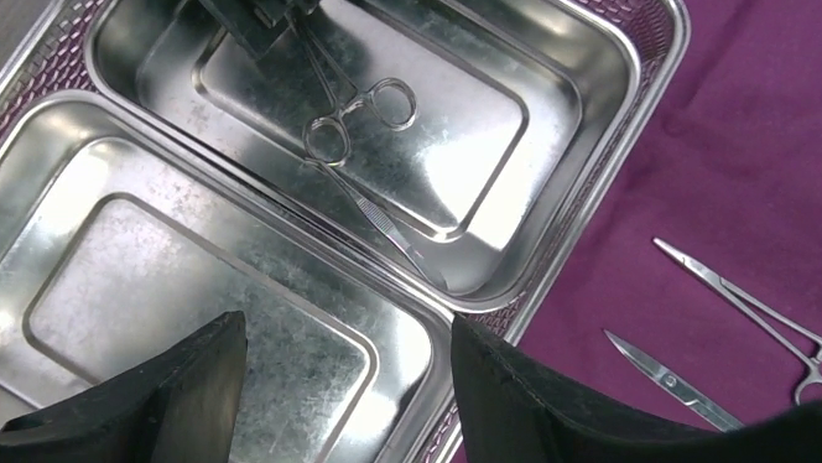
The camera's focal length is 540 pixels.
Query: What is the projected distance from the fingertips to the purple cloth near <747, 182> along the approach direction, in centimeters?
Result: 14.8 cm
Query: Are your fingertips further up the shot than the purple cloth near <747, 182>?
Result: no
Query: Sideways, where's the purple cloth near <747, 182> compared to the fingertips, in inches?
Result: 9.0 in to the right
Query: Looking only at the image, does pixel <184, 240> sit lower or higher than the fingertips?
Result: higher
